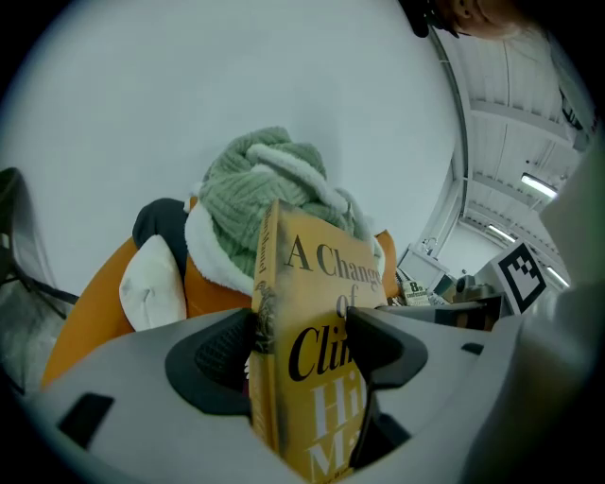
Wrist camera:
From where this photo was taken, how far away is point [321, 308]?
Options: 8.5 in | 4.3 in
4.3 in
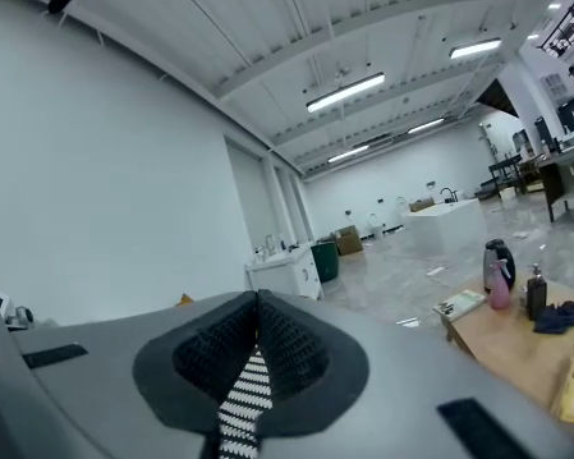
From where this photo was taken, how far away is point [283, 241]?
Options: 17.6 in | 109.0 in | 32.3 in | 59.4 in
109.0 in
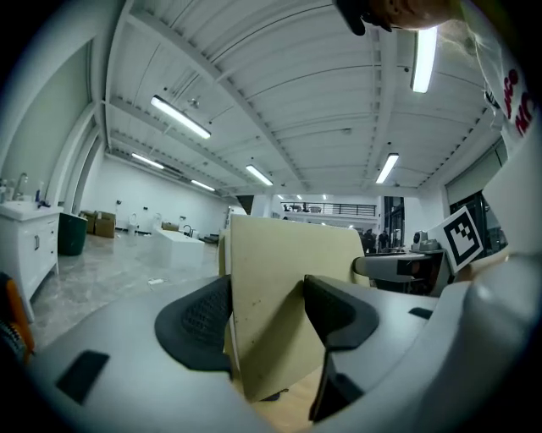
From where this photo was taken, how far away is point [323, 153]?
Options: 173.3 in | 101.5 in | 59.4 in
101.5 in
